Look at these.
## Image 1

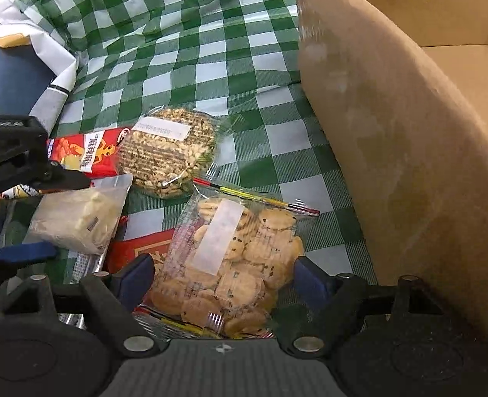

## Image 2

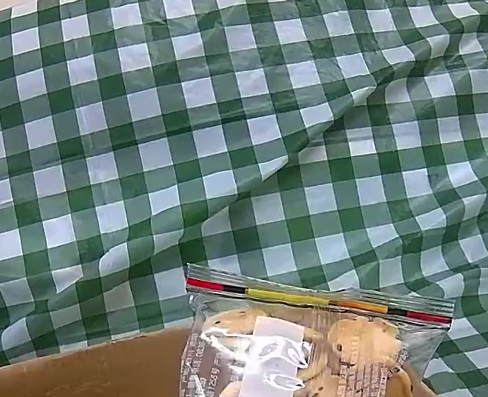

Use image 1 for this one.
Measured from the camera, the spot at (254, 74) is 27.5 cm away.
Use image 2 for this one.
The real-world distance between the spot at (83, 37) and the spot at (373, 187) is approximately 38.2 cm.
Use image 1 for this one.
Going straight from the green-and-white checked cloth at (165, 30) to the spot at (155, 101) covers 15.6 cm.
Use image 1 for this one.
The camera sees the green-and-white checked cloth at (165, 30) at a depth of 35.5 cm.
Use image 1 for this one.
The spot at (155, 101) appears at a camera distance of 28.5 cm.
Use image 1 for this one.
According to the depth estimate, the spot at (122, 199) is 20.3 cm from the camera.
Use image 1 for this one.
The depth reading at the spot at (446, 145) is 7.0 cm.
